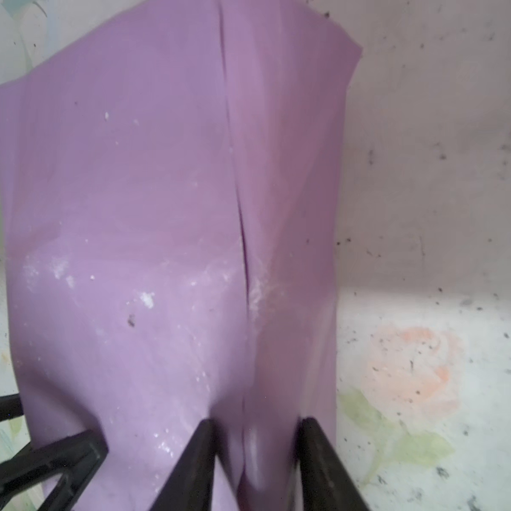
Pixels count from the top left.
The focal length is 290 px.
what's the side-to-side gap from the fingers to the paper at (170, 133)
Reply in plain English. Answer: In the left-right direction, the paper is displaced from the claw by 2.4 centimeters to the left.
I'd like the distance from the camera to the paper. Reply in plain English. Answer: The image puts the paper at a depth of 8.2 centimeters.
Self-check: in my camera frame, up or down to aim at the paper? Reply in plain English. Answer: To face the paper head-on, the arm should shift in its camera frame up.
